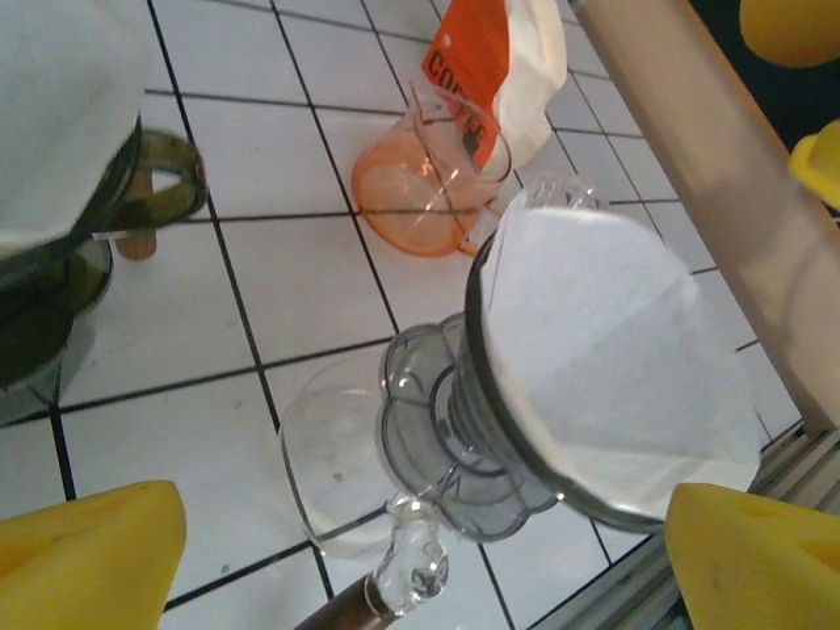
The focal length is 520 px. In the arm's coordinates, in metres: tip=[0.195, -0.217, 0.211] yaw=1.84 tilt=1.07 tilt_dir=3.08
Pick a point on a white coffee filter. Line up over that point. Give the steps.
White coffee filter: pixel (622, 386)
Where the gripper would land: (203, 570)
Error right in the picture ≈ 0.102 m
Error up in the picture ≈ 0.055 m
Picture right, in the arm's axes = (cos(yaw), sin(yaw)) = (cos(1.84), sin(1.84)) = (-0.266, 0.964)
Picture up, in the arm's axes = (-sin(yaw), cos(yaw)) = (-0.964, -0.266)
Move = error right × picture right + error up × picture up = 0.102 × (-0.266, 0.964) + 0.055 × (-0.964, -0.266) = (-0.080, 0.084) m
Goal = tip + move = (0.195, -0.217) + (-0.080, 0.084) = (0.115, -0.133) m
Distance to move = √((-0.080)² + 0.084²) = 0.116 m
Lined up before the move (within 0.02 m)? 0.116 ≥ 0.02, so no
